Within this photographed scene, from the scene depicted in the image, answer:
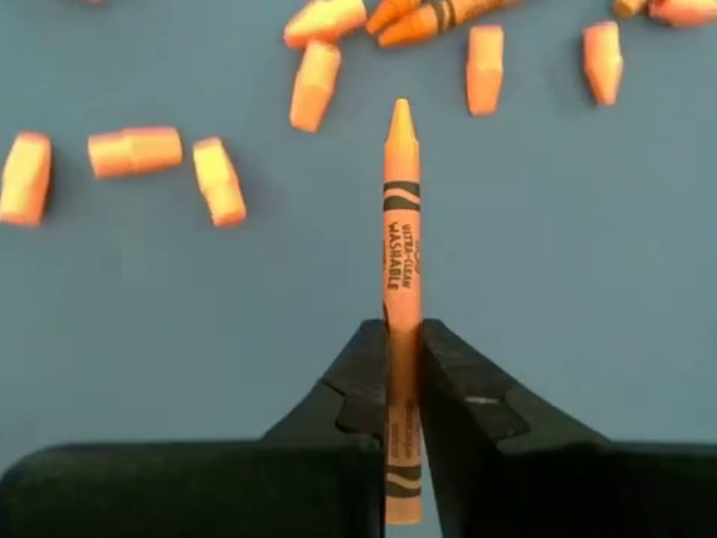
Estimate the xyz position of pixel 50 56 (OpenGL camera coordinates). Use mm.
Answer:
(-88, 61, -136)

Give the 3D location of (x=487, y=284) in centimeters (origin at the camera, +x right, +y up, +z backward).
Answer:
(4.7, -0.6, -17.5)

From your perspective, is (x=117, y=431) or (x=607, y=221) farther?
(x=607, y=221)

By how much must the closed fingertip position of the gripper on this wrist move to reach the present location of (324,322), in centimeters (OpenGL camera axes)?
(-2.2, 0.0, -5.7)

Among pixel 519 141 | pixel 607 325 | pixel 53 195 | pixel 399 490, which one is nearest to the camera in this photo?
pixel 399 490

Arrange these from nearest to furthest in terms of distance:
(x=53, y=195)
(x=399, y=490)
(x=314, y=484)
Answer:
(x=314, y=484), (x=399, y=490), (x=53, y=195)

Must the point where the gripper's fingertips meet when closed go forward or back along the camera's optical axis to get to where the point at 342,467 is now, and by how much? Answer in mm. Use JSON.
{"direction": "back", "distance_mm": 75}

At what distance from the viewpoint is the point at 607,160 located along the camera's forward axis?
17.6cm

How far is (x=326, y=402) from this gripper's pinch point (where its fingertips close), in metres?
0.044

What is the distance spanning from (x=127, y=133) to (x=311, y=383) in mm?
99

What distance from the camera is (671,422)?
7.99 inches

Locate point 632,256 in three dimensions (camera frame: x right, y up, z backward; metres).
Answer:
(0.105, 0.005, -0.185)

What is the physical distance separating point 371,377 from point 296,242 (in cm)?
9.0

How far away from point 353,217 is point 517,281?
6.6cm

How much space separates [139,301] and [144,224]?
0.024 metres

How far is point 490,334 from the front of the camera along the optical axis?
0.587 feet

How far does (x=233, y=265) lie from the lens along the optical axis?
6.17 inches

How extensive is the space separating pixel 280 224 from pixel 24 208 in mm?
72

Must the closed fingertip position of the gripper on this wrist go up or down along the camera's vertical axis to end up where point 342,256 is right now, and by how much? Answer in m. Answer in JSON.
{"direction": "up", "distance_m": 0.022}

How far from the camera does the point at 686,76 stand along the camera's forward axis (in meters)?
0.176

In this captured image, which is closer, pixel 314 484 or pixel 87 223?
pixel 314 484

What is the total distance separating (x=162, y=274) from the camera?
0.502 feet

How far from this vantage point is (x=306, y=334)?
166mm

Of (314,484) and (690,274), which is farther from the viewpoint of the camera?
(690,274)

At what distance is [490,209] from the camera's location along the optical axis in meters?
0.170

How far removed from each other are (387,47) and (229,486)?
0.486 feet

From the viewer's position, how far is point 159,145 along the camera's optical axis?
5.56 inches
